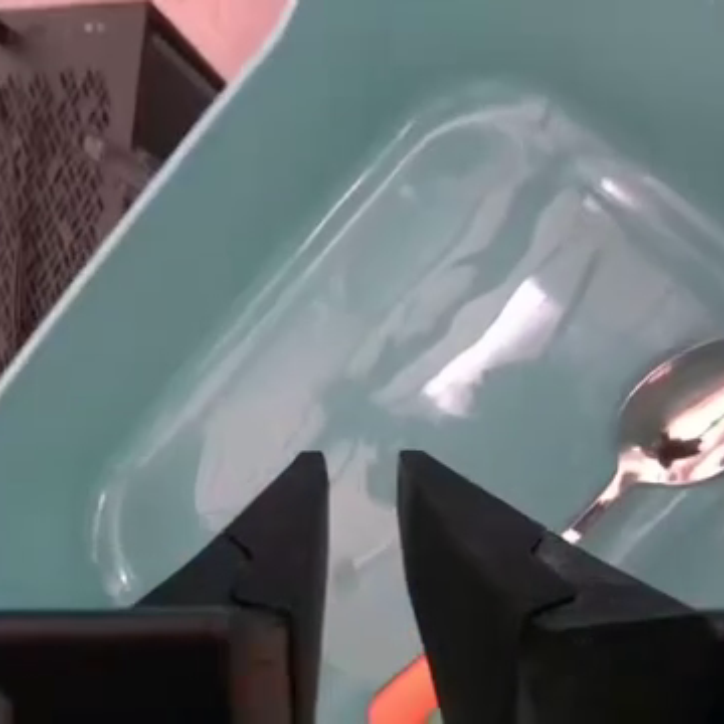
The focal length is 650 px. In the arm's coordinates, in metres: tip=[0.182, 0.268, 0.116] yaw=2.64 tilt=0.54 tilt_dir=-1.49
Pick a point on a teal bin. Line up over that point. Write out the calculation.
Teal bin: pixel (499, 194)
Spot straight below the gripper: (441, 456)
Offset right in the picture ~ 0.022 m
Offset up in the picture ~ 0.086 m
Picture right, in the arm's axes = (cos(yaw), sin(yaw)) = (cos(2.64), sin(2.64)) = (-0.877, 0.481)
Picture up, in the arm's axes = (-sin(yaw), cos(yaw)) = (-0.481, -0.877)
Move = offset right * picture right + offset up * picture up = 0.022 * (-0.877, 0.481) + 0.086 * (-0.481, -0.877) = (-0.061, -0.065) m
Target = tip + move = (0.182, 0.268) + (-0.061, -0.065) = (0.121, 0.203) m
Length of the move = sqrt((-0.061)**2 + (-0.065)**2) = 0.089 m
Already lined up (within 0.02 m)? 0.089 >= 0.02, so no
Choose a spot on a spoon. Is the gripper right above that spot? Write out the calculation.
Spoon: pixel (704, 409)
Spot straight below the gripper: (441, 456)
Offset right in the picture ~ 0.076 m
Offset up in the picture ~ 0.015 m
Picture right, in the arm's axes = (cos(yaw), sin(yaw)) = (cos(2.64), sin(2.64)) = (-0.877, 0.481)
Picture up, in the arm's axes = (-sin(yaw), cos(yaw)) = (-0.481, -0.877)
Move = offset right * picture right + offset up * picture up = 0.076 * (-0.877, 0.481) + 0.015 * (-0.481, -0.877) = (-0.074, 0.023) m
Target = tip + move = (0.182, 0.268) + (-0.074, 0.023) = (0.108, 0.291) m
Length of the move = sqrt((-0.074)**2 + 0.023**2) = 0.077 m
Lined up (within 0.02 m)? 0.077 >= 0.02, so no
